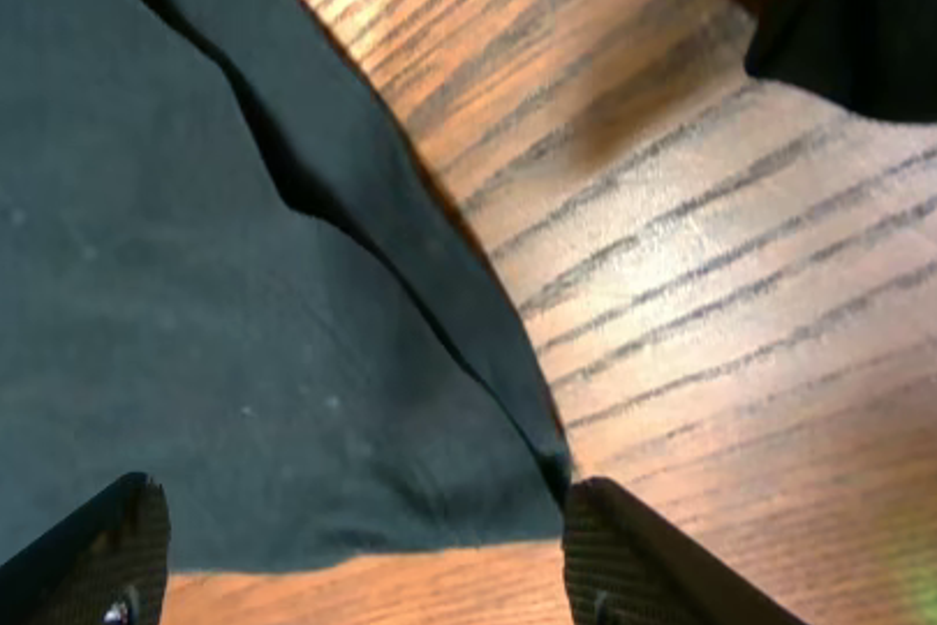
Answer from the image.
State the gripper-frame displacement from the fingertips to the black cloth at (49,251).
6.7 cm to the left, 0.3 cm up and 7.2 cm forward in the hand's frame.
